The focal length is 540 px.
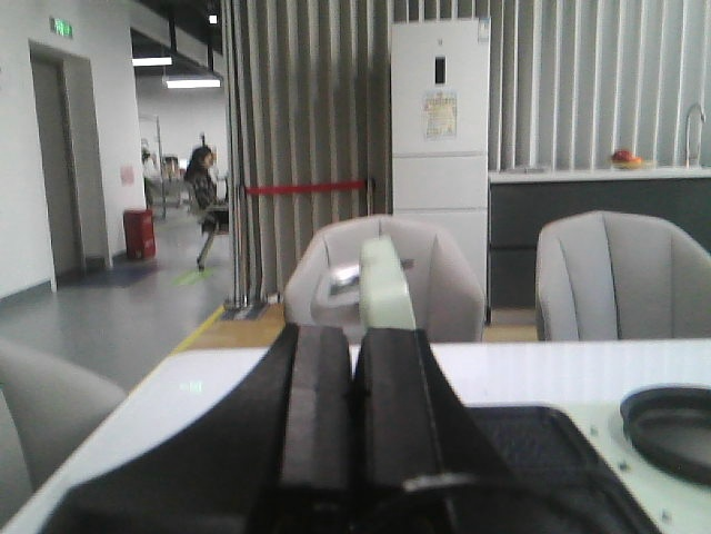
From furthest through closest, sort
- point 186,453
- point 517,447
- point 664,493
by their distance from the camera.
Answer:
point 517,447 > point 664,493 > point 186,453

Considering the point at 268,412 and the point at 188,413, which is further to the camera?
the point at 188,413

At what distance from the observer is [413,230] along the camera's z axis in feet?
4.66

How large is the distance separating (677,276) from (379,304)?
1278 mm

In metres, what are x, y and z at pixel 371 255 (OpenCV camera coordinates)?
(0.012, 0.010, 0.430)

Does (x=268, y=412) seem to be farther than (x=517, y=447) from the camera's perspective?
No

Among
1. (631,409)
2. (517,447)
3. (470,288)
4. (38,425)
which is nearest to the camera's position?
(517,447)

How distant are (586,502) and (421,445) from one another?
1.404ft

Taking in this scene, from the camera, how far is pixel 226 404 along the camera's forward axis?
0.08 metres

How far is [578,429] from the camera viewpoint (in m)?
0.53

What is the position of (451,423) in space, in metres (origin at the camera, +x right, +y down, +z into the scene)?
(0.014, 0.027, 0.083)

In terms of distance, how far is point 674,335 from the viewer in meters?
1.35

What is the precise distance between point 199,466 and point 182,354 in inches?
36.29

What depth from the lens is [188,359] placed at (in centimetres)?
90.8

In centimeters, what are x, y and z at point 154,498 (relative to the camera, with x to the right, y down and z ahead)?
(-2.3, 2.9, 6.2)

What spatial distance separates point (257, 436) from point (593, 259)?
1.46m

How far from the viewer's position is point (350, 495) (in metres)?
0.07

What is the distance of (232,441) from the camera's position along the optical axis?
0.247 ft

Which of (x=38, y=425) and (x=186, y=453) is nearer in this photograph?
(x=186, y=453)

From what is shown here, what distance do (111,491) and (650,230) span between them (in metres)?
1.54

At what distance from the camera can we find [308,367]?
98mm

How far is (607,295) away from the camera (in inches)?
54.82

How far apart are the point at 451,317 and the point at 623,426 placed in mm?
809
